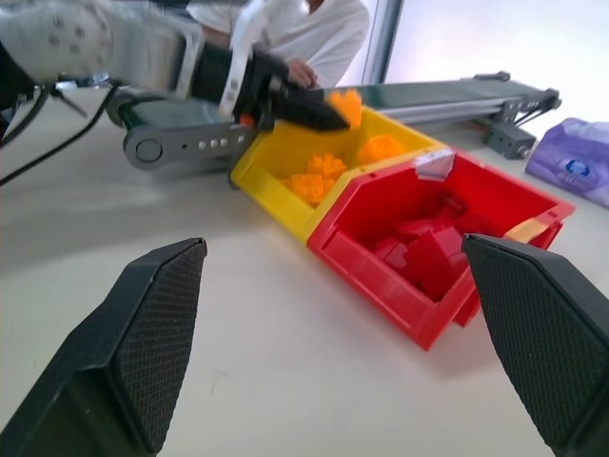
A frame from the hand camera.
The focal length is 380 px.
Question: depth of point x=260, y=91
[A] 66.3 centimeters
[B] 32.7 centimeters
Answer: B

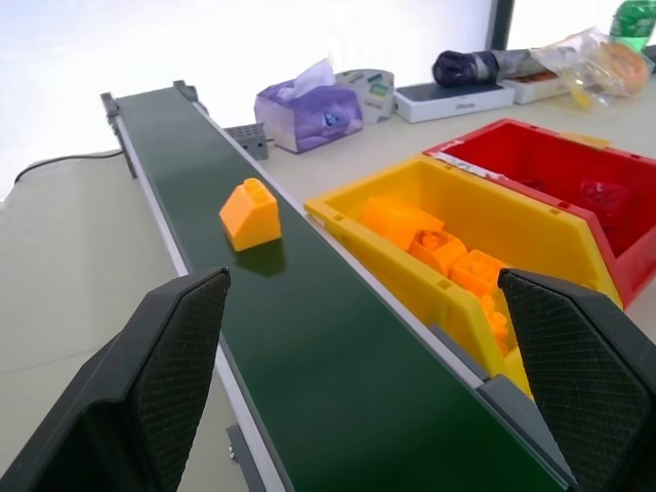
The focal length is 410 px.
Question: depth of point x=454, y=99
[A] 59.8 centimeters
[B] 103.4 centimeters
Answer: A

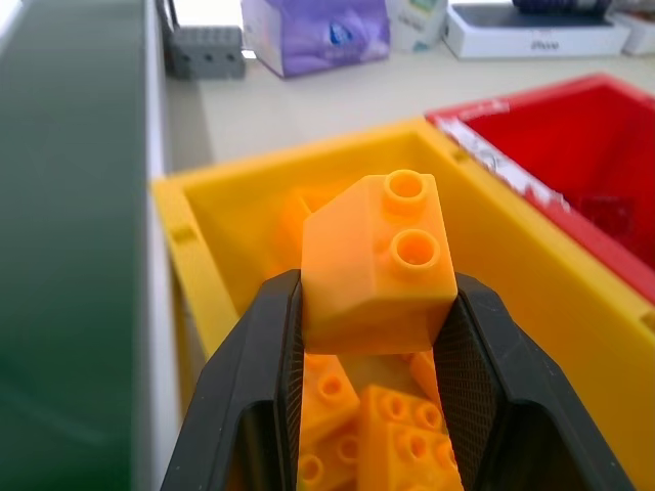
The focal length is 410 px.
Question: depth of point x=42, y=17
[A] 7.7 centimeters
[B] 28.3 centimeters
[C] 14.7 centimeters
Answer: B

